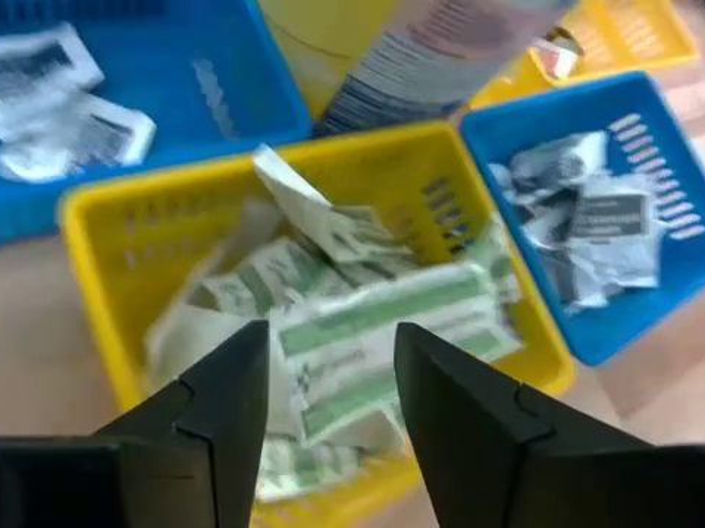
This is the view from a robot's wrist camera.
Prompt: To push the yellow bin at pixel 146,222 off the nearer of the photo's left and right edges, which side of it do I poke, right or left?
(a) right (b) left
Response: (a) right

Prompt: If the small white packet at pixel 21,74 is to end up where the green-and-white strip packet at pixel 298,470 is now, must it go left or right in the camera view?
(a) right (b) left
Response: (a) right

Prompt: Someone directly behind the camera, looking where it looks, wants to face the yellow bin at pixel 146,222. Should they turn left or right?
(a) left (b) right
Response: (a) left

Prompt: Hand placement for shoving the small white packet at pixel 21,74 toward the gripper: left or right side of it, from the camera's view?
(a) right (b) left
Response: (b) left

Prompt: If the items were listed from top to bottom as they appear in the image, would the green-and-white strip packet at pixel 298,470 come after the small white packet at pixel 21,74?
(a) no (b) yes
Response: (b) yes

